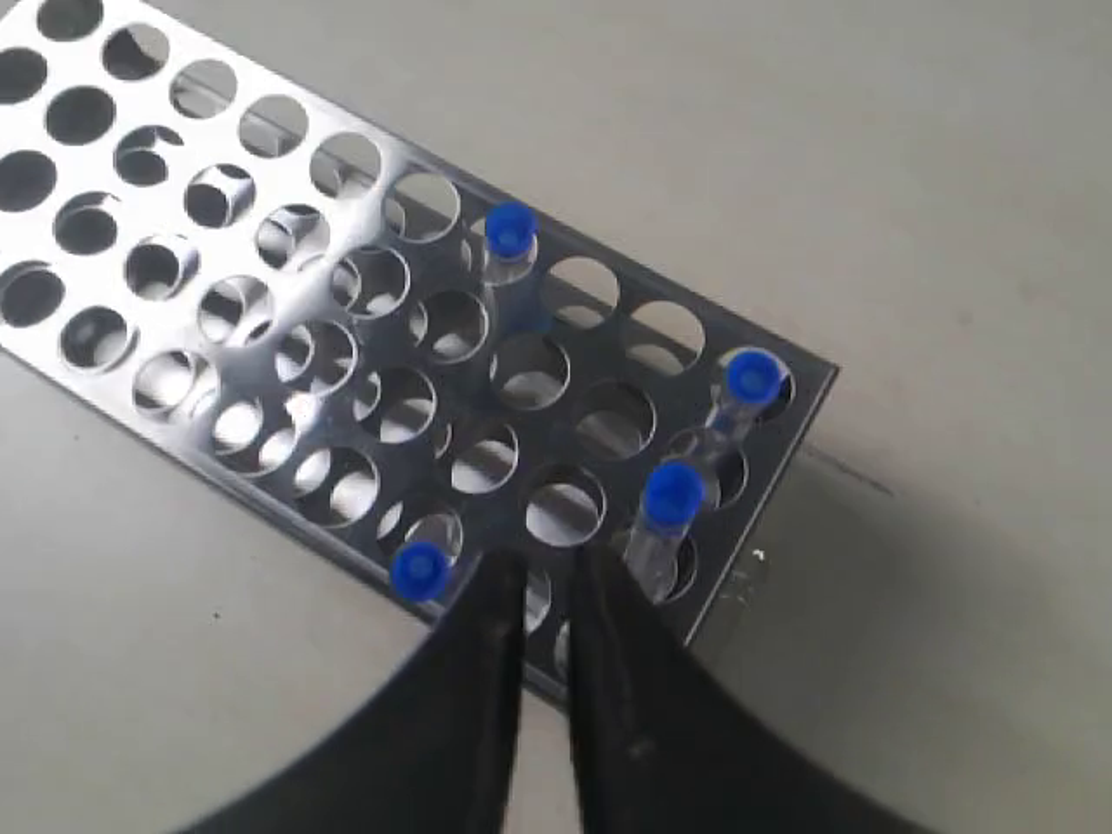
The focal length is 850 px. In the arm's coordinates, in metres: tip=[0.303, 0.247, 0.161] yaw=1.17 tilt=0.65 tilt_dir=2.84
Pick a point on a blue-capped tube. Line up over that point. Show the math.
Blue-capped tube: pixel (673, 496)
Spot straight below the gripper: (579, 624)
Gap right in the image: about 0.021 m
Gap up in the image: about 0.024 m
Image right, in the arm's axes = (cos(yaw), sin(yaw)) = (cos(1.17), sin(1.17)) = (0.390, 0.921)
Image up, in the arm's axes = (-sin(yaw), cos(yaw)) = (-0.921, 0.390)
Move = gap right * image right + gap up * image up = 0.021 * (0.390, 0.921) + 0.024 * (-0.921, 0.390) = (-0.014, 0.029) m
Goal = tip + move = (0.303, 0.247) + (-0.014, 0.029) = (0.289, 0.276) m
Distance to move = sqrt((-0.014)^2 + 0.029^2) = 0.032 m
Lined up already (within 0.02 m)? 0.032 >= 0.02, so no
